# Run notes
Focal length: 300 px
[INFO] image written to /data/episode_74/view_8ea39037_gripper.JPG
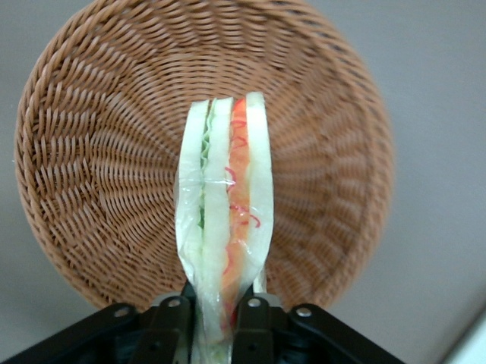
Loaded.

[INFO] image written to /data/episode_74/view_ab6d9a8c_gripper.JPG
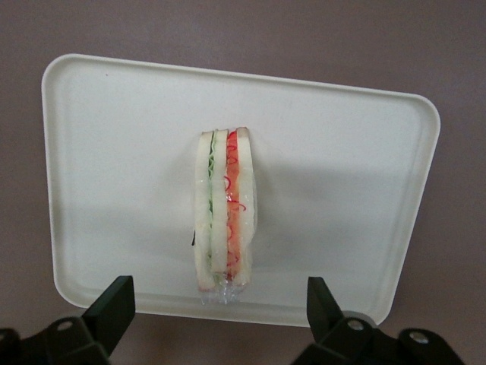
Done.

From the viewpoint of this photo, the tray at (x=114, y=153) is 29.2 cm away.
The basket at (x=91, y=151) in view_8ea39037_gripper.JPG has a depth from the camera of 27.0 cm.
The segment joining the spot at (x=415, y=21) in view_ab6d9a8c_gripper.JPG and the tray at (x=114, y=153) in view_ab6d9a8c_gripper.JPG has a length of 30.9 cm.
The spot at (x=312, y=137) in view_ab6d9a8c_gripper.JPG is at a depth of 29.1 cm.
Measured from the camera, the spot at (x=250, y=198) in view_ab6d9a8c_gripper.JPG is 23.0 cm away.
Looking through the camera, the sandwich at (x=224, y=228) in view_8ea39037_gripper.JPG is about 13.6 cm away.
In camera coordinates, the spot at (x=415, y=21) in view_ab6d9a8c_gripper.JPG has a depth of 26.5 cm.
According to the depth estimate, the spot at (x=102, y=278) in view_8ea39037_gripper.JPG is 26.4 cm from the camera.
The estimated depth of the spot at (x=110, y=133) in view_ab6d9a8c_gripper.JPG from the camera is 28.7 cm.
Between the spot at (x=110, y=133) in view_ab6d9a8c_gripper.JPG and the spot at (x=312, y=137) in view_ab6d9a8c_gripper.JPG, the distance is 19.7 cm.
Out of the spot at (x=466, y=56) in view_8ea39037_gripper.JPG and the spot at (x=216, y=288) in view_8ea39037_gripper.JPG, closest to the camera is the spot at (x=216, y=288) in view_8ea39037_gripper.JPG.
